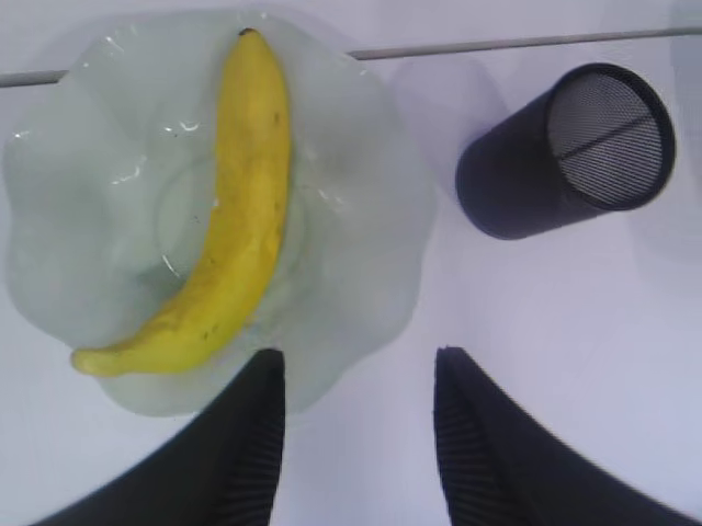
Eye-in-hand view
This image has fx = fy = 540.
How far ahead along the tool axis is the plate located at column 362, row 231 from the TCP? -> Roughly 0.196 metres
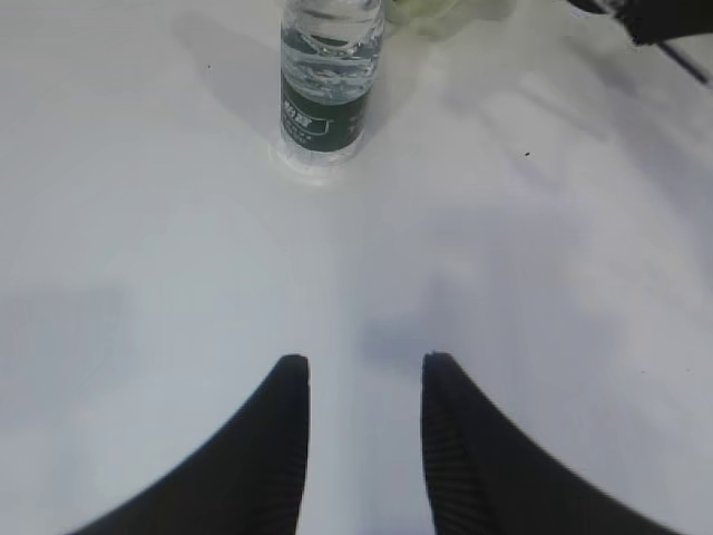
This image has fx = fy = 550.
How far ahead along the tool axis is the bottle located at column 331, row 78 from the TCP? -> Roughly 0.221 metres
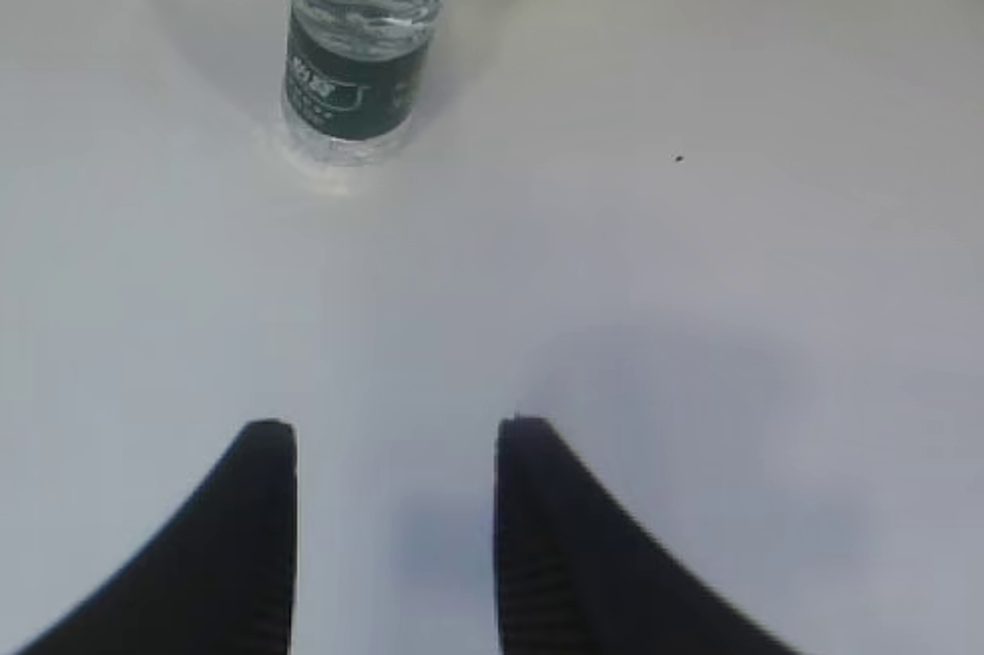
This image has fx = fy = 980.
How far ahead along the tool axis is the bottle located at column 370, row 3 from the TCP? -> Roughly 0.256 metres
